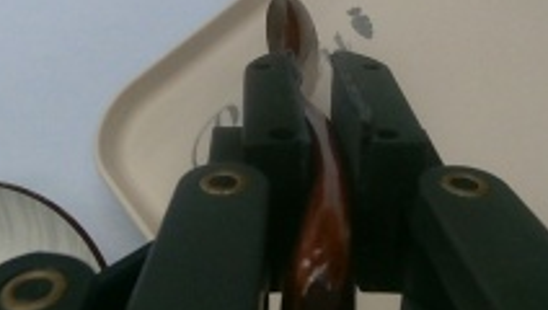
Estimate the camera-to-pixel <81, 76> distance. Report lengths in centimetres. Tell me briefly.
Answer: Pixel <81, 76> sits about 27.5 cm away.
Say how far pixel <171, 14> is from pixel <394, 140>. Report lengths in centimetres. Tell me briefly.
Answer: roughly 22.0 cm
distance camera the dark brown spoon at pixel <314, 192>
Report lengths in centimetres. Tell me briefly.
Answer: Somewhere near 8.8 cm.
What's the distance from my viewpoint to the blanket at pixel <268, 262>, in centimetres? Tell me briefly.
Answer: No blanket in view, so I can't say.
